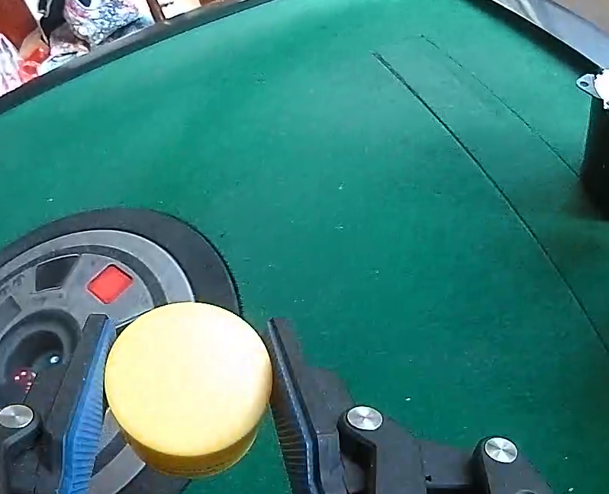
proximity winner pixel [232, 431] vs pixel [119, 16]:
pixel [232, 431]
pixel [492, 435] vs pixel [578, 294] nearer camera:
pixel [492, 435]
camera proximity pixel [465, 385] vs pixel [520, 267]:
pixel [465, 385]
